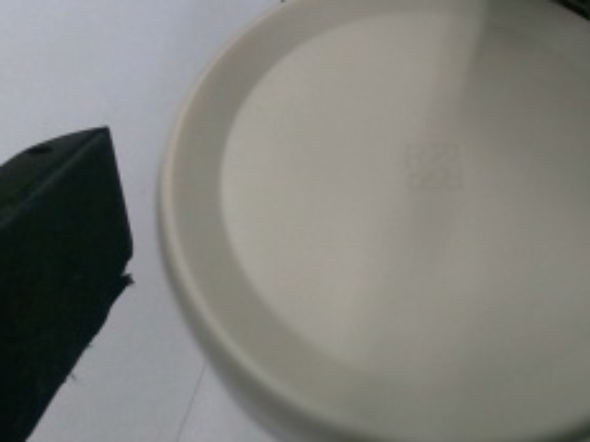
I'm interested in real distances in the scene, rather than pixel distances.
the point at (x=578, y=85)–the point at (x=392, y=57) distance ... 2.9cm
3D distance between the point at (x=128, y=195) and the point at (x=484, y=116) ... 20.3cm
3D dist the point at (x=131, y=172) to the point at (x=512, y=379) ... 22.2cm
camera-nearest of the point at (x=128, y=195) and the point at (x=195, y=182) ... the point at (x=195, y=182)
